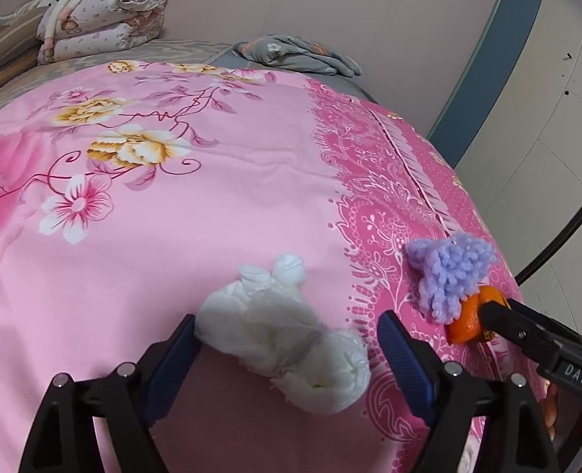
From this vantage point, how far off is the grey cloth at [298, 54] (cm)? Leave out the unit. 80.1
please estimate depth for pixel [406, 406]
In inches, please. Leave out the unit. 4.2
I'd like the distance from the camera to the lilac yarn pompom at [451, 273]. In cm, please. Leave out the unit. 13.8
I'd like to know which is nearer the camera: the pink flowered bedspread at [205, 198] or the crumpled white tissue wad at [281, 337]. crumpled white tissue wad
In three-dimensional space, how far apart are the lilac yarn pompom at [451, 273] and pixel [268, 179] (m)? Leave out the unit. 0.150
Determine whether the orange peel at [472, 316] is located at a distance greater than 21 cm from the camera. no
